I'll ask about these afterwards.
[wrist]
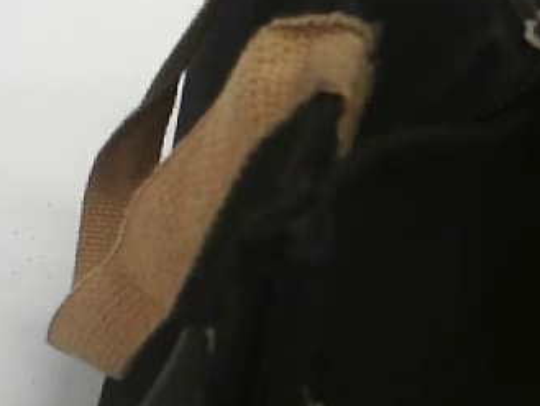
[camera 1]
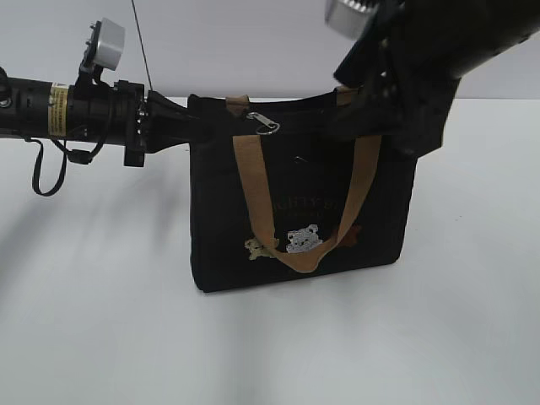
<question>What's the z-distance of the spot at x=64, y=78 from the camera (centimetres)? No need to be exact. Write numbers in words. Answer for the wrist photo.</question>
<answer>Forty-three centimetres</answer>
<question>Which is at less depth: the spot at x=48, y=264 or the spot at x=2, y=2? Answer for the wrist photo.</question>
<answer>The spot at x=48, y=264</answer>
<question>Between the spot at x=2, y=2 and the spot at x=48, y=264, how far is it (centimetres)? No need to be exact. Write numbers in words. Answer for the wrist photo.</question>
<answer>Twenty-five centimetres</answer>
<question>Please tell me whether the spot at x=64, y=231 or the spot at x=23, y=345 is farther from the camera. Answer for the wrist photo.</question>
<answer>The spot at x=64, y=231</answer>
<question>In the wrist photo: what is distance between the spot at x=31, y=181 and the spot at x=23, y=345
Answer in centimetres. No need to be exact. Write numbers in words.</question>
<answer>Ten centimetres</answer>
